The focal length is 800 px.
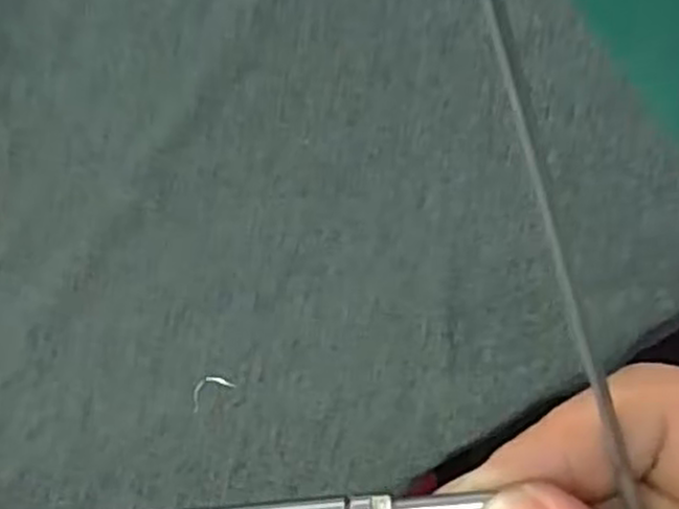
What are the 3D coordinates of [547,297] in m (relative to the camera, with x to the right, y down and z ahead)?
(0.053, 0.012, 0.205)

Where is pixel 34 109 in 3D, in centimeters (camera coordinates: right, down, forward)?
(-9.0, -4.2, 23.8)

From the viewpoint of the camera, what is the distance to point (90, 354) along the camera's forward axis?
0.726 ft

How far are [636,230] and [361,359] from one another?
0.077m

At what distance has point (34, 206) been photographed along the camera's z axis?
0.233 m

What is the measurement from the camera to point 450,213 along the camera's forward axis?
212mm

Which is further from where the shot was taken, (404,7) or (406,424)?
(404,7)

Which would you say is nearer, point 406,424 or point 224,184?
point 406,424

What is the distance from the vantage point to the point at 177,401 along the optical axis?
0.708ft

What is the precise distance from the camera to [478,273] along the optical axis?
0.683 ft

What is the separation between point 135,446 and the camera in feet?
0.706

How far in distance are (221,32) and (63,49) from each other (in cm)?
4.8

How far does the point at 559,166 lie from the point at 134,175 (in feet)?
0.380

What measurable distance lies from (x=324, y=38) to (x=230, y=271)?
69 mm

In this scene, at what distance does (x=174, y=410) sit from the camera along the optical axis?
0.215 meters

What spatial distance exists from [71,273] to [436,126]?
0.357 ft

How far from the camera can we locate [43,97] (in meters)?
0.239

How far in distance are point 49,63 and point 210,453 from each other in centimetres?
12.4

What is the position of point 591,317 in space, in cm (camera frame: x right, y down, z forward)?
(6.3, 1.6, 20.2)

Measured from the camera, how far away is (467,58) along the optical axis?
0.219 m
